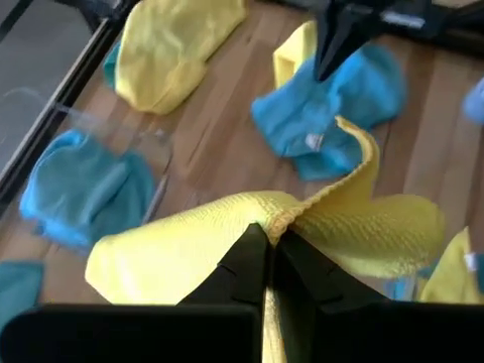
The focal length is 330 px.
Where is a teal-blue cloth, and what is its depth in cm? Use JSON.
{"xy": [360, 95], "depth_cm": 46.7}
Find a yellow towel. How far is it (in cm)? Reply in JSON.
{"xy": [296, 49], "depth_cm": 48.0}
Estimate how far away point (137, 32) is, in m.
0.542
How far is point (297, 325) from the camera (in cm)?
7.1
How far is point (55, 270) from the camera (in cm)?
45.3
